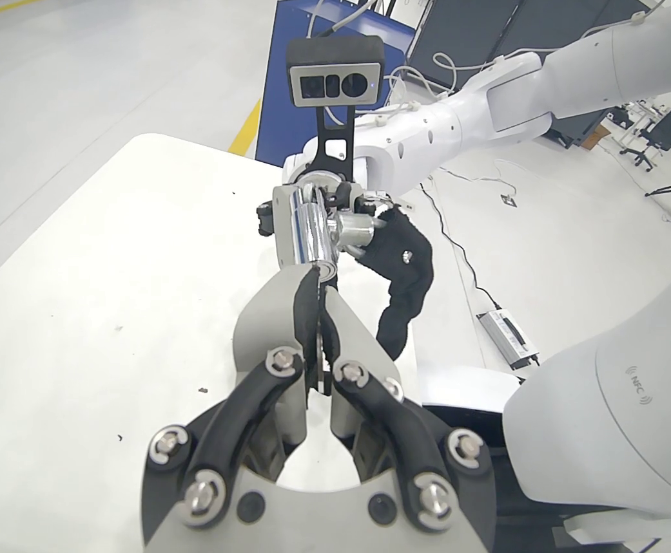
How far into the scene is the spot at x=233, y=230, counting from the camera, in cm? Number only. 53.3
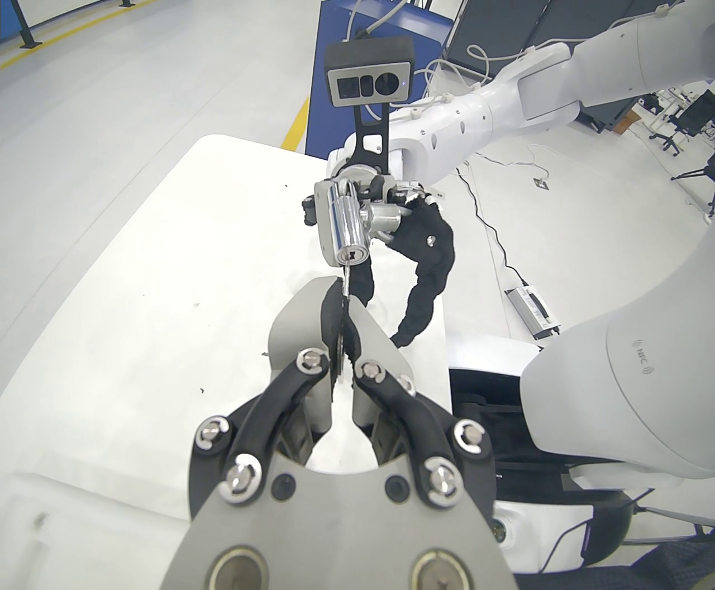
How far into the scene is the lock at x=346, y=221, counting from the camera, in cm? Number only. 14.4
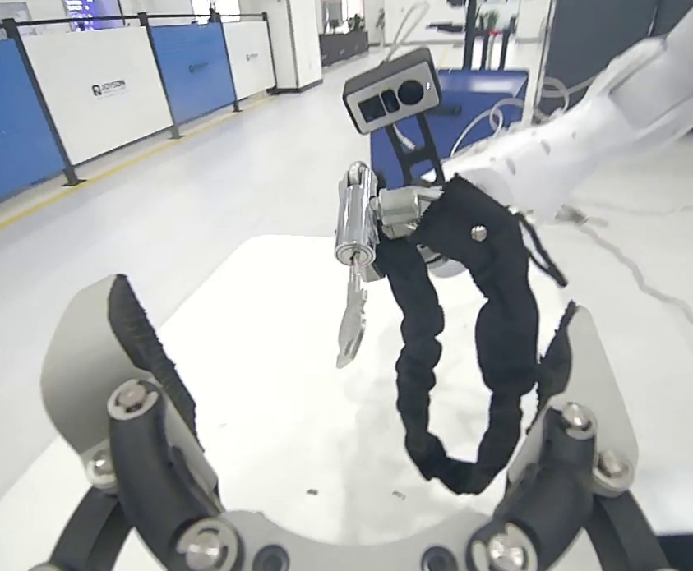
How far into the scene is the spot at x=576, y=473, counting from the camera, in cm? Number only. 7.3
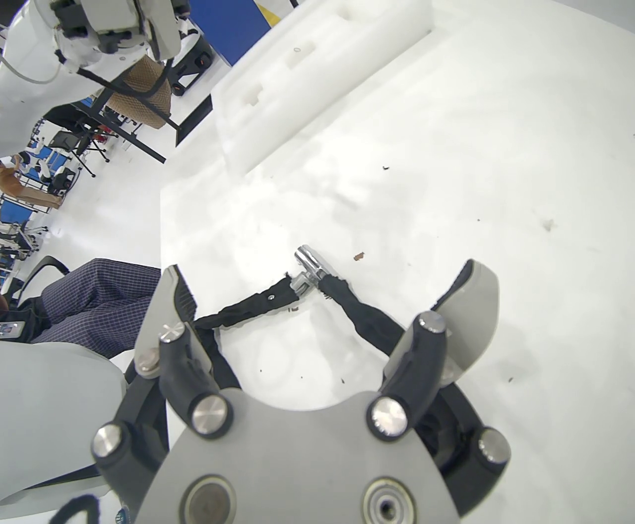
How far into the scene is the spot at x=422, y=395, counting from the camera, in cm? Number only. 6.0
